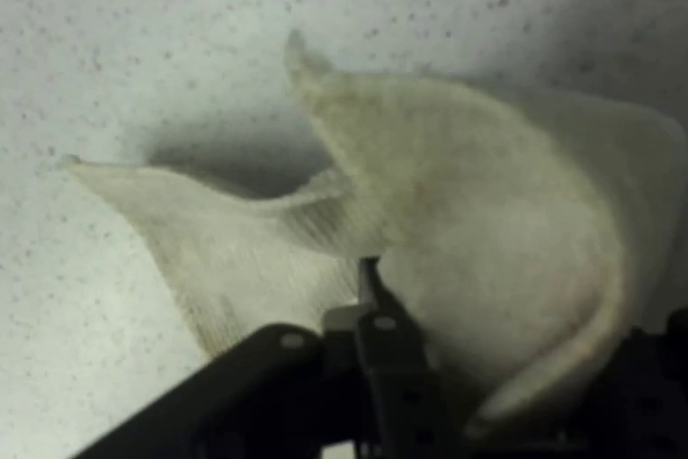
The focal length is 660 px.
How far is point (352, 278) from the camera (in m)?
0.173
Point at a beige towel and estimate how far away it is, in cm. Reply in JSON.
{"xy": [503, 187], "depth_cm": 13.4}
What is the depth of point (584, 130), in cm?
12.9
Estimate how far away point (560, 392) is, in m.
0.098
